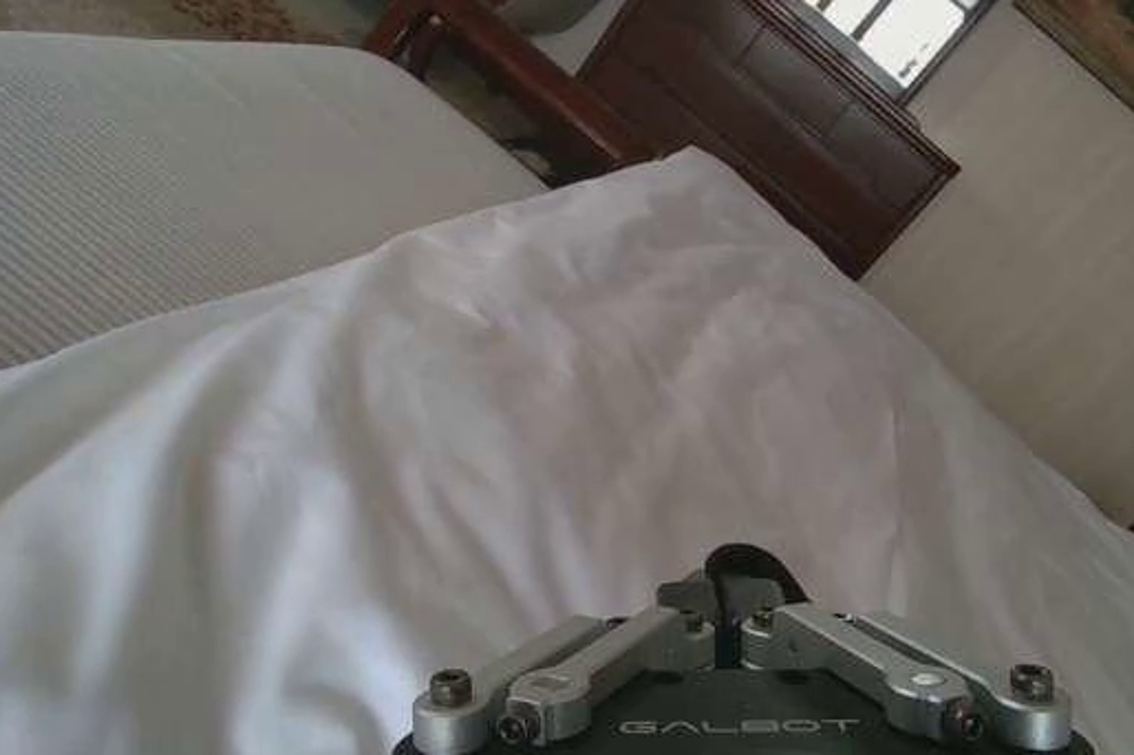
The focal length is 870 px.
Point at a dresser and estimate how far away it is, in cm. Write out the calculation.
Pixel: (709, 62)
Edge pixels: (626, 4), (912, 219)
Size in the image = sqrt((912 - 626)^2 + (219 - 4)^2) = 358 px
Actual size ≈ 114.5 cm
Distance = focal length * actual size / size in the image = 870 * 114.5 / 358 = 278.3 cm
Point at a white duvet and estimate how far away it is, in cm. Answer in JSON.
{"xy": [261, 506], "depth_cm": 32.0}
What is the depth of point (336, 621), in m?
0.305
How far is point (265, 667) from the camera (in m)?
0.281
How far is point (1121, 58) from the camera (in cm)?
294.1
